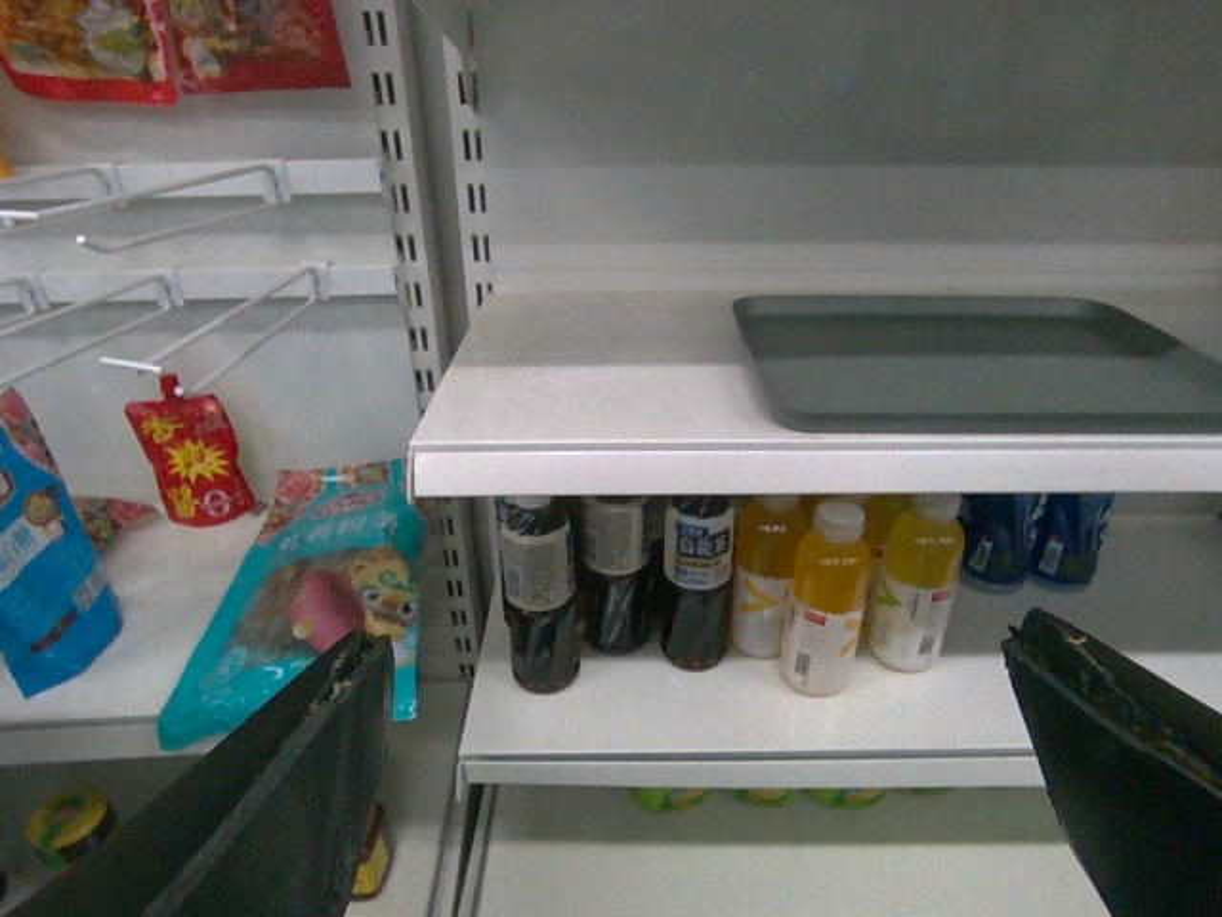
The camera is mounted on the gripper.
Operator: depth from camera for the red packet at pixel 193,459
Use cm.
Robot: 84 cm.
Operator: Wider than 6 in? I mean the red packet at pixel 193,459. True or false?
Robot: False.
